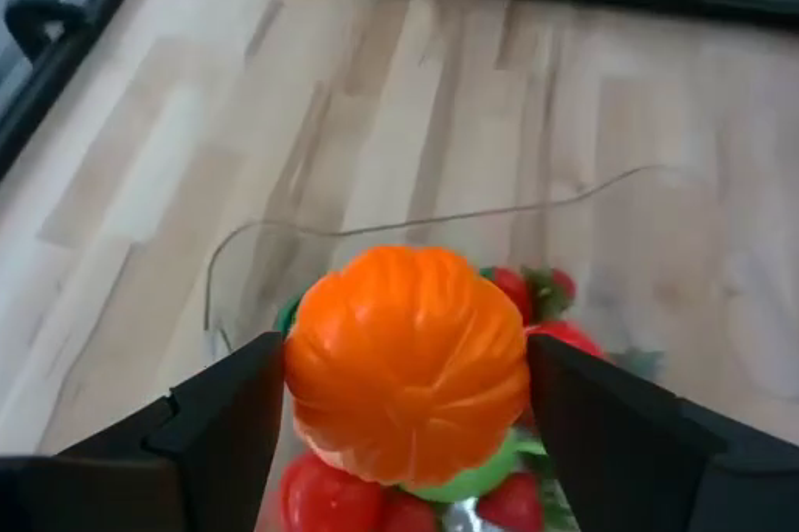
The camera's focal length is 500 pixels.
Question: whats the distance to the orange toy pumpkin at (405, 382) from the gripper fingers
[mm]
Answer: 12

